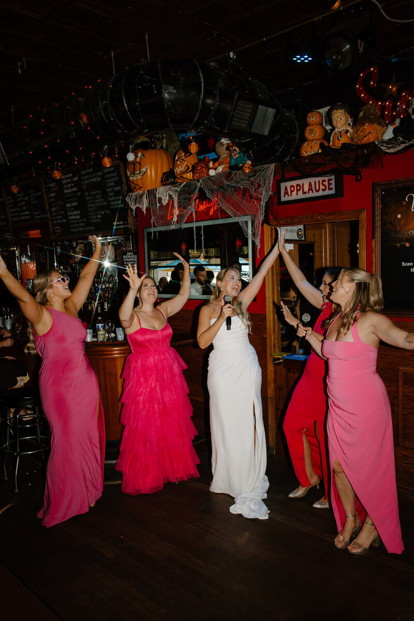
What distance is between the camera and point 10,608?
2.73 meters

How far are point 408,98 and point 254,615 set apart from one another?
4.02 m

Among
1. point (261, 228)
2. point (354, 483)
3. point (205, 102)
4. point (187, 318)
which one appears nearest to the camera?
point (354, 483)

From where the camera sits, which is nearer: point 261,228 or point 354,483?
point 354,483

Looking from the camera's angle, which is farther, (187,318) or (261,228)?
(187,318)

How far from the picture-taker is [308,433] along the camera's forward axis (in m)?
3.96

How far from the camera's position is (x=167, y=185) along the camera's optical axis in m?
5.61

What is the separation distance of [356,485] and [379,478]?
0.16 metres

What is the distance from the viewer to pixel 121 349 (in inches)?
196

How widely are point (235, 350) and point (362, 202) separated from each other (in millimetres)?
1862

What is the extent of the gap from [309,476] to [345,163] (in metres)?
2.93

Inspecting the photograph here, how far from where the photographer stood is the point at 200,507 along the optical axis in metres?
3.85

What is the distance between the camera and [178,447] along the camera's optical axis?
4246 millimetres

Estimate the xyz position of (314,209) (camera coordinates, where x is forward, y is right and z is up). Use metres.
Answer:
(4.52, 1.10, 1.03)

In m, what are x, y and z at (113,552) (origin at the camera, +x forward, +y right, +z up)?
(3.25, -0.69, -1.78)

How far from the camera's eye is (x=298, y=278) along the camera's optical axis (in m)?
3.99

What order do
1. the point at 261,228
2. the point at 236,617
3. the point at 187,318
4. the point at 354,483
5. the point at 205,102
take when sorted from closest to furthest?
the point at 236,617 → the point at 354,483 → the point at 205,102 → the point at 261,228 → the point at 187,318

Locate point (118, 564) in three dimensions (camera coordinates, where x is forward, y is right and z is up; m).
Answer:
(3.10, -0.62, -1.79)

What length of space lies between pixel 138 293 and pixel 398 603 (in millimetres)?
3071

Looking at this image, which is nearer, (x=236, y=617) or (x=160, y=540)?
(x=236, y=617)

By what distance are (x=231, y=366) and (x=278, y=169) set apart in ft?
7.28

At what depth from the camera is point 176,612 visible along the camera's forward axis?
2629mm

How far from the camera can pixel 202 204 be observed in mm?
5480
